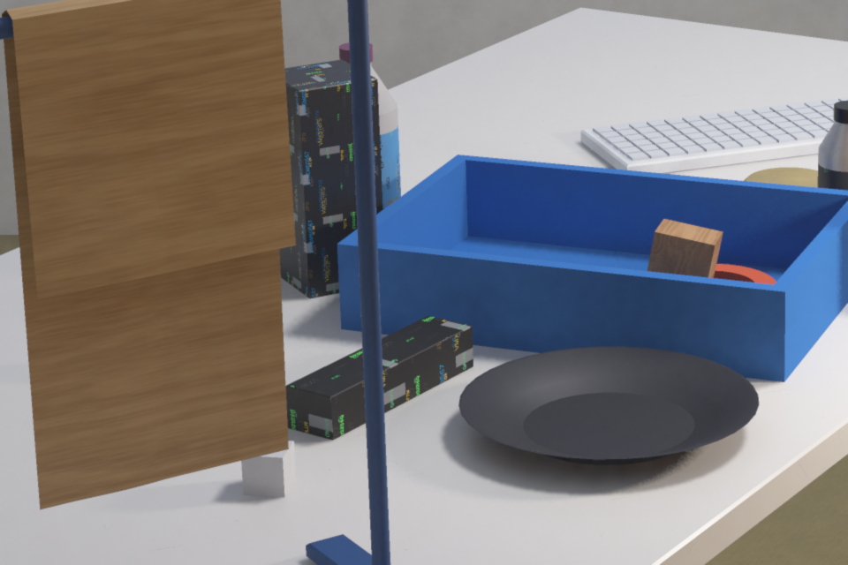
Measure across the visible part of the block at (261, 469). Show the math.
Real size ≈ 3.8 cm
Edges: (242, 471), (294, 468)
Size in the image = √((294 - 242)² + (471 - 468)²) = 52 px
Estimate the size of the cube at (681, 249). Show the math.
Real size ≈ 5.3 cm
Edges: (653, 244), (717, 257)
Size in the image = √((717 - 653)² + (257 - 244)²) = 65 px
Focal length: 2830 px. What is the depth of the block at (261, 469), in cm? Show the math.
Distance from the camera = focal length × real size / size in the image = 2830 × 3.8 / 52 = 206.8 cm
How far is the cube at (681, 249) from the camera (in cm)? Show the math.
Distance from the camera = focal length × real size / size in the image = 2830 × 5.3 / 65 = 230.8 cm
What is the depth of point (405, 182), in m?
2.725
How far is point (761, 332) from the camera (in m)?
2.200
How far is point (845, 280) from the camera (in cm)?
235.5
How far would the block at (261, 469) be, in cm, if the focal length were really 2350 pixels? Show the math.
Distance from the camera = focal length × real size / size in the image = 2350 × 3.8 / 52 = 171.7 cm
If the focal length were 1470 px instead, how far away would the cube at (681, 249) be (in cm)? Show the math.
Distance from the camera = focal length × real size / size in the image = 1470 × 5.3 / 65 = 119.9 cm
